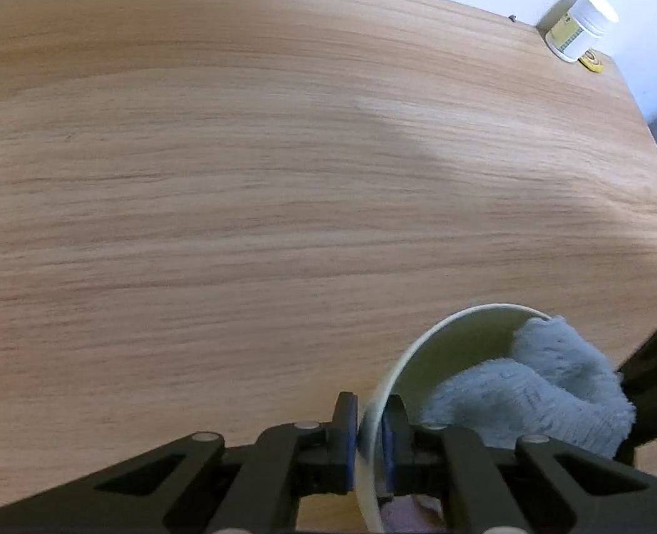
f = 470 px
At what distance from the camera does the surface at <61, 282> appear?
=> Close to 18 centimetres.
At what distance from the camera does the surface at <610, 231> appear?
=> Close to 31 centimetres.
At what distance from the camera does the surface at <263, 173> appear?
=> Close to 23 centimetres.
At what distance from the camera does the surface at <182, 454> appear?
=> Close to 8 centimetres.
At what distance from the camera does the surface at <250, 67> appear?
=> Close to 26 centimetres.
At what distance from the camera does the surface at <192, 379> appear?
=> Close to 19 centimetres.
